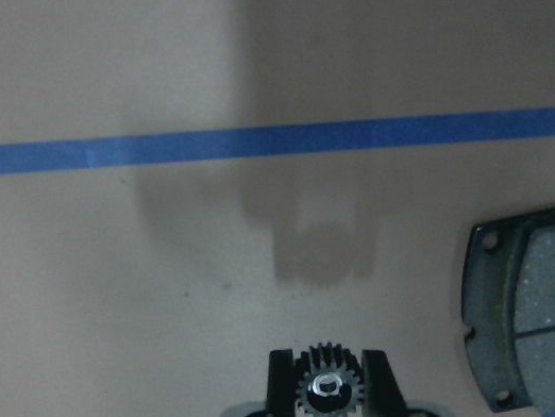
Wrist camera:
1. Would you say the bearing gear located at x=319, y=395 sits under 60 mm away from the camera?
No.
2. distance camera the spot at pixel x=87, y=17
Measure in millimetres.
146
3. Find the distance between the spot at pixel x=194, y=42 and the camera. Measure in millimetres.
149
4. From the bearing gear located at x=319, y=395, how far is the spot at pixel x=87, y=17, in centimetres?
12.7
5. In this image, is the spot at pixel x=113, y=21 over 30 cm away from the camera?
No.
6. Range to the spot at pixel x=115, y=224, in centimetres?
17.2
